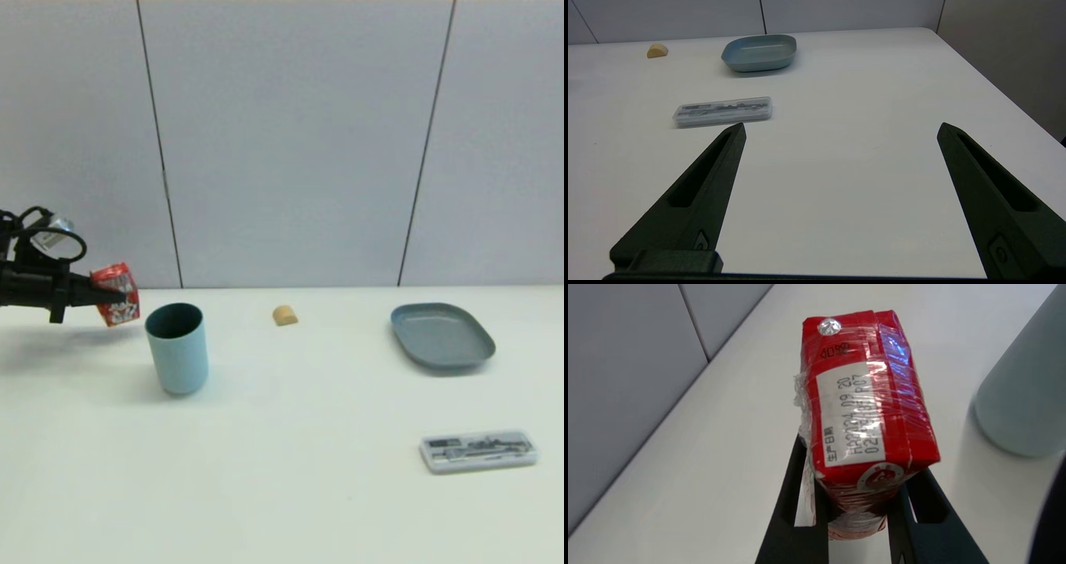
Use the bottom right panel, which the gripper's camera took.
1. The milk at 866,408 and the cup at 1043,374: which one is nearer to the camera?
The milk.
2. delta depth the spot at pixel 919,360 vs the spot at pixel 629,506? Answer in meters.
0.063 metres.
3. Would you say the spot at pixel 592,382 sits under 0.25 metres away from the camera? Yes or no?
Yes.
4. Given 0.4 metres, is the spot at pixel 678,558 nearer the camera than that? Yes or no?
Yes.
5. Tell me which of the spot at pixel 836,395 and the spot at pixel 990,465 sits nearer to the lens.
The spot at pixel 836,395.
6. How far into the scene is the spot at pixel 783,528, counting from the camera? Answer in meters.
0.099 metres.
